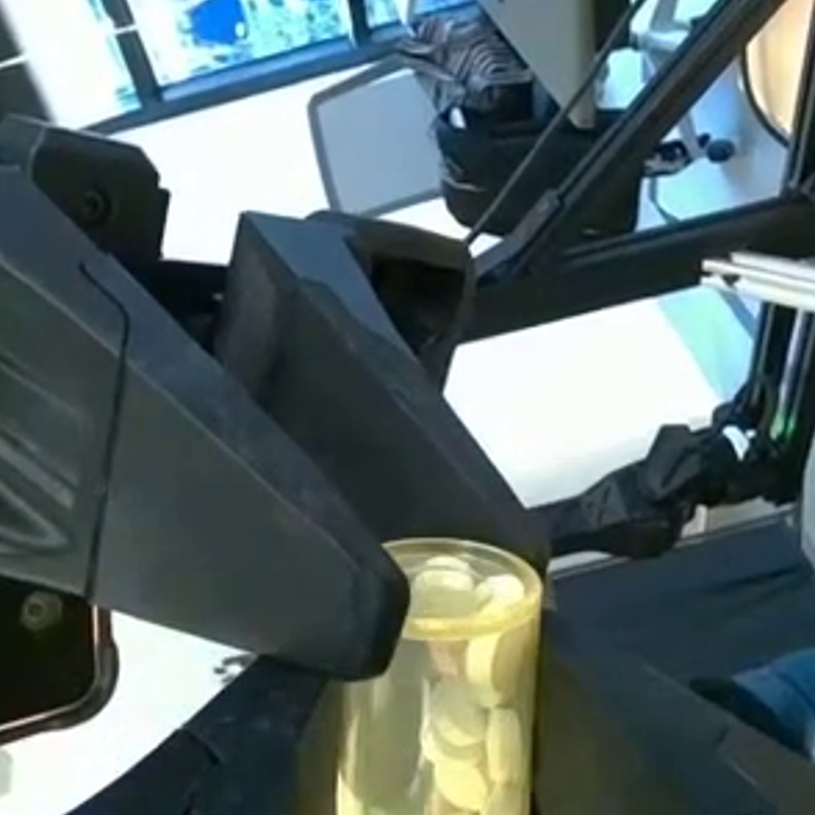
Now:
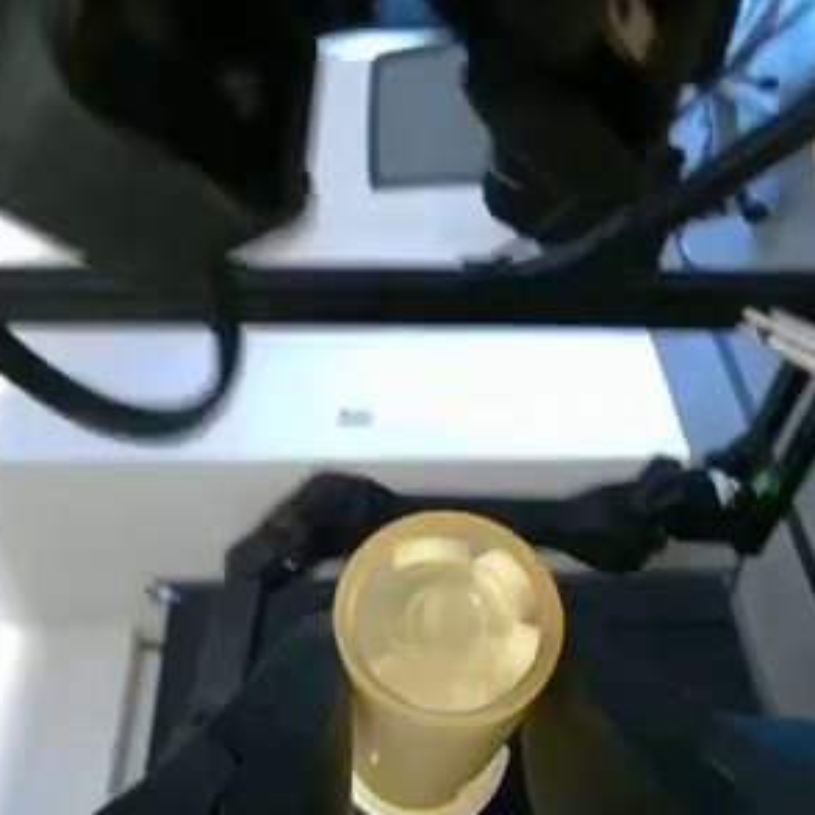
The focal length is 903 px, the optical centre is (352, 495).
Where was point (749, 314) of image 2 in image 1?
[710, 265]
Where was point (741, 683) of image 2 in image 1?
out of view
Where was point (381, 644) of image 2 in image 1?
moved
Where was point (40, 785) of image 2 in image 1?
out of view
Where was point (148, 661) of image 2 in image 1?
hidden
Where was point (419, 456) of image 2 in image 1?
hidden
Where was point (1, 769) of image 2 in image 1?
out of view
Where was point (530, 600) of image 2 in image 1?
moved
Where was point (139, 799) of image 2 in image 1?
on the gripper
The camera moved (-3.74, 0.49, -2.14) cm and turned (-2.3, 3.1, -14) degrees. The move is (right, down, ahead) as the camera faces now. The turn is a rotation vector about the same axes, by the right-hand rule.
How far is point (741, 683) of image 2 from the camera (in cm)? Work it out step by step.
Match in image 1: out of view, so can't triangulate
Depth ~ 254.5 cm
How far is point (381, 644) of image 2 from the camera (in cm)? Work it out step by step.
Match in image 1: it moved, so can't triangulate
Depth ~ 8.9 cm
